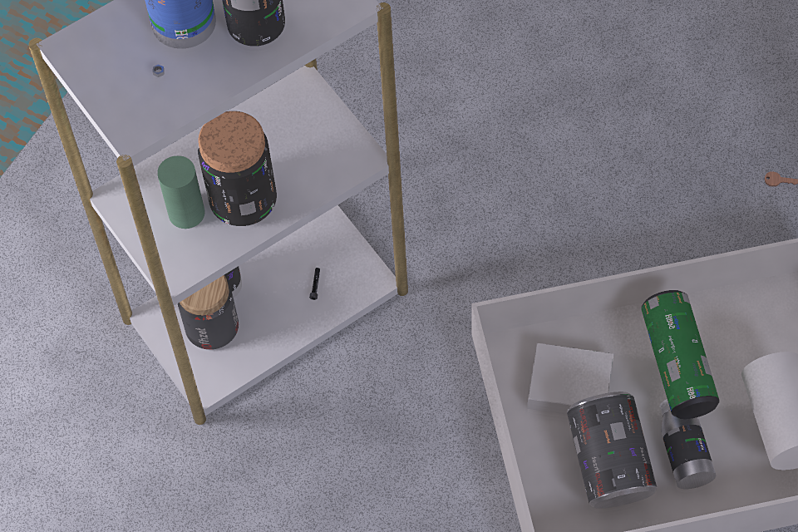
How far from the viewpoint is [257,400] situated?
86.89 inches

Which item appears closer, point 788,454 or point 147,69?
point 147,69

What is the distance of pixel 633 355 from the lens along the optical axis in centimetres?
221.5

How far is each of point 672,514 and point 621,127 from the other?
499mm

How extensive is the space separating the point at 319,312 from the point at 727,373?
1.525 ft

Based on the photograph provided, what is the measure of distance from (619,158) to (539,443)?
1.262ft

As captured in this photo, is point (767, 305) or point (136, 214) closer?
point (136, 214)

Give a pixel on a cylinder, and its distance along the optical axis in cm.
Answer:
(181, 191), 193.0 cm

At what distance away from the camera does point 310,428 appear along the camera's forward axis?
7.179ft

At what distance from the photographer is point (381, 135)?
7.780 ft

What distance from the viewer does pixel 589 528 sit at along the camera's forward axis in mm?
2117

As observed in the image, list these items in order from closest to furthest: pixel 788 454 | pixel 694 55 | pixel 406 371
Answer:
pixel 788 454, pixel 406 371, pixel 694 55

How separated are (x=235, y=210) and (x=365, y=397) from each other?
34.2 cm

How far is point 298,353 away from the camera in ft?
7.303

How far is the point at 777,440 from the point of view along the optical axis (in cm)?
206.1

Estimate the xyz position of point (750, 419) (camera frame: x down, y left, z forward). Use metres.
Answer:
(0.169, -0.388, 2.173)

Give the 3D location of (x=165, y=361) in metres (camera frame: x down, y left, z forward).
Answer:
(0.107, 0.263, 2.218)

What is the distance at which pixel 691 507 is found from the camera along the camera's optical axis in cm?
212.5

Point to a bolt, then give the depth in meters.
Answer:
(313, 293), 2.243 meters
